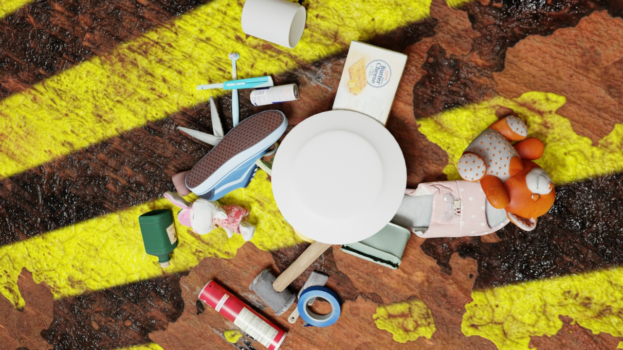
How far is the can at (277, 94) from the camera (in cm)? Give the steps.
Edge pixels: (250, 98), (298, 91)
Physical size across the view ≈ 9.8 cm
Size in pixels = √((298 - 250)² + (98 - 91)²) = 49 px
Focal length ≈ 450 px
Distance = focal length · physical size / size in pixels = 450 · 9.8 / 49 = 90.0 cm
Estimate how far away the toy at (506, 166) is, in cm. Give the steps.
Edge pixels: (477, 136), (549, 209)
Physical size across the view ≈ 17.4 cm
Size in pixels = √((549 - 477)² + (209 - 136)²) = 103 px
Distance = focal length · physical size / size in pixels = 450 · 17.4 / 103 = 76.0 cm
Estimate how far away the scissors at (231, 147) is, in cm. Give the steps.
Edge pixels: (184, 131), (285, 130)
Physical size across the view ≈ 21.4 cm
Size in pixels = √((285 - 184)² + (131 - 130)²) = 101 px
Distance = focal length · physical size / size in pixels = 450 · 21.4 / 101 = 95.3 cm
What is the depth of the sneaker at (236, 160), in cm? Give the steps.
Edge pixels: (199, 196), (283, 113)
Physical size across the view ≈ 24.1 cm
Size in pixels = √((283 - 199)² + (196 - 113)²) = 118 px
Distance = focal length · physical size / size in pixels = 450 · 24.1 / 118 = 91.9 cm
